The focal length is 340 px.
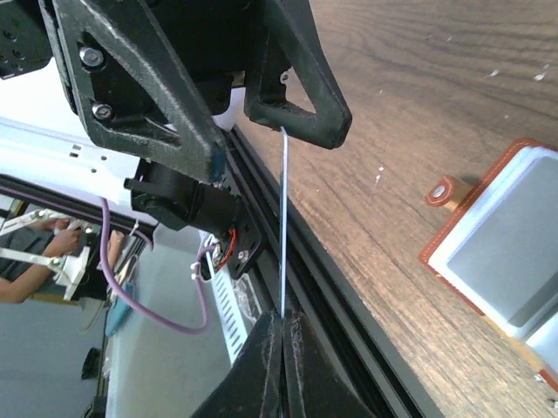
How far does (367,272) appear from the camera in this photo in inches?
11.03

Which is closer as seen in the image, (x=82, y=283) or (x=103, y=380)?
(x=103, y=380)

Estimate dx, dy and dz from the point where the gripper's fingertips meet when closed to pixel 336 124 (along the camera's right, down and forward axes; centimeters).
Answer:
(2.0, -6.5, 2.9)

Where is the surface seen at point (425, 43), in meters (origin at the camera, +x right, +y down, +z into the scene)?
(0.141, -0.158, 0.322)

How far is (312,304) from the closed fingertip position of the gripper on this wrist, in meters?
0.23

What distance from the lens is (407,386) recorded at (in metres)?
0.22

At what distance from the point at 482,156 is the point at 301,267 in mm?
192

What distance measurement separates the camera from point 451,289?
217mm

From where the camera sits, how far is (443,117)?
27.5 centimetres

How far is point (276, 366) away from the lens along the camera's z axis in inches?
2.64

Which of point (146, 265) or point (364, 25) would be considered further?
point (146, 265)

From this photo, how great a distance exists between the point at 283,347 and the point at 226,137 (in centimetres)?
61.5

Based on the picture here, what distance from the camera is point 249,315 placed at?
0.38m

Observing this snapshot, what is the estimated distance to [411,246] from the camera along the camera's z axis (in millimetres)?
257

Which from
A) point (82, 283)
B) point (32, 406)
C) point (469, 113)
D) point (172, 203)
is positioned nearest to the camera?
point (469, 113)

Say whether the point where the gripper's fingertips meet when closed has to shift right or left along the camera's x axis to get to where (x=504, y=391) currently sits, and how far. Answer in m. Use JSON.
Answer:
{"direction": "right", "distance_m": 0.121}

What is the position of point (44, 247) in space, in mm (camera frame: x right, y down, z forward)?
(-937, 157, 1358)

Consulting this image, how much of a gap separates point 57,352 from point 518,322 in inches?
128.44

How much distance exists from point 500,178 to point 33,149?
0.42 m

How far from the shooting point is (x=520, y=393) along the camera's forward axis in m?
0.18

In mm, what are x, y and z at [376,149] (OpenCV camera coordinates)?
(94, -57, 324)

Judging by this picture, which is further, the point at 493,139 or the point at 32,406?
the point at 32,406

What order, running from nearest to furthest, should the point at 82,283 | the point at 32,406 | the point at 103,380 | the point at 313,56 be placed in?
1. the point at 313,56
2. the point at 103,380
3. the point at 82,283
4. the point at 32,406

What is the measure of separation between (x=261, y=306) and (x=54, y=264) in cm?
120.9

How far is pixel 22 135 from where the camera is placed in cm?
35.3

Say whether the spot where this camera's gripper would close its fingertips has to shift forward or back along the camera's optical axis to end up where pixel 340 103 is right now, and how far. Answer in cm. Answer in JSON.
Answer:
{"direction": "forward", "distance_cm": 2.6}

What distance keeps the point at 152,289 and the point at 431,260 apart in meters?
0.58
